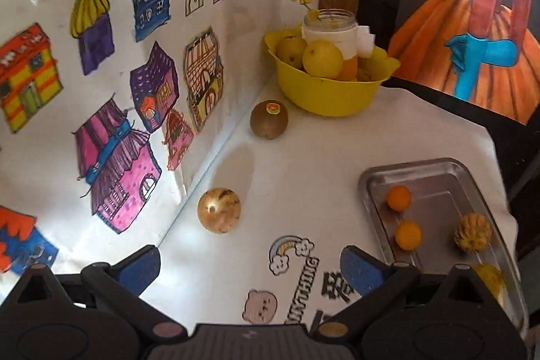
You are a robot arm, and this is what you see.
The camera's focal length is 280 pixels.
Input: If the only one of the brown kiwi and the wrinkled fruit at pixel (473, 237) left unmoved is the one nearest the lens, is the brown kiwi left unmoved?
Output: no
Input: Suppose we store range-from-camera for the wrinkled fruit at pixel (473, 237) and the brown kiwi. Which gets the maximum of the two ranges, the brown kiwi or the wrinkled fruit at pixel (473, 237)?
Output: the brown kiwi
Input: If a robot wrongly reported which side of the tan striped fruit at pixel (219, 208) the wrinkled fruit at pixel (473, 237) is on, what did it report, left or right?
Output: left
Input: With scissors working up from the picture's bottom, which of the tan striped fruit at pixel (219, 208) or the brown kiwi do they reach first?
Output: the tan striped fruit
